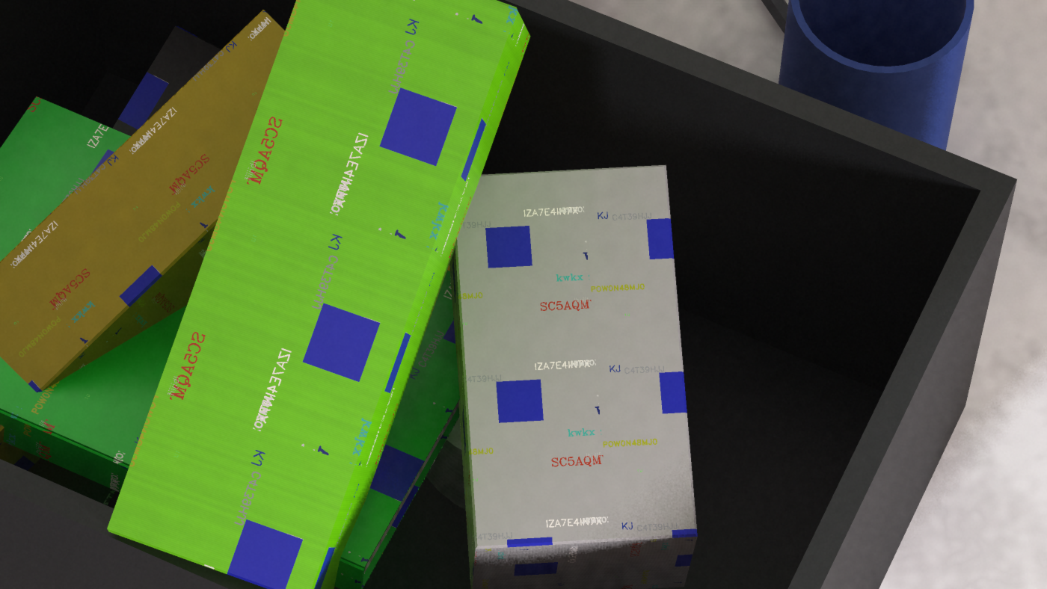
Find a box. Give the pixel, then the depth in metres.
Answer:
(572,383), 1.389 metres

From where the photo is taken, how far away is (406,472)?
4.648 feet

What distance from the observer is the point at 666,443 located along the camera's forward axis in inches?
54.45

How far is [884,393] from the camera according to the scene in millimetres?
1380

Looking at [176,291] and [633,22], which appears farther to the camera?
[633,22]

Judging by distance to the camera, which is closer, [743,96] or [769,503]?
[743,96]

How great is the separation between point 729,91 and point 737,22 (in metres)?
0.220

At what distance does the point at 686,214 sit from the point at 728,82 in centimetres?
9.6

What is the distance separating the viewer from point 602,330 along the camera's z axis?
139.5cm

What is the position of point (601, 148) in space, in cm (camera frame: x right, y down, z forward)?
(2.9, -5.4, 151.2)

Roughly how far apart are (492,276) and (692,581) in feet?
0.614

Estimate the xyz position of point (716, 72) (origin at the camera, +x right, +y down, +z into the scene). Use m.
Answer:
(0.068, -0.079, 1.443)

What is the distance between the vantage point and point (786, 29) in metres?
1.548

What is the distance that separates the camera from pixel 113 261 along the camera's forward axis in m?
1.425

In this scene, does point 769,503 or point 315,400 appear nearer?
point 315,400

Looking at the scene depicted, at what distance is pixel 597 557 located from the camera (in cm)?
139.0

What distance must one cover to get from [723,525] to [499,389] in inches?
7.22

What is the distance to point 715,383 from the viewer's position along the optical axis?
1.571 meters
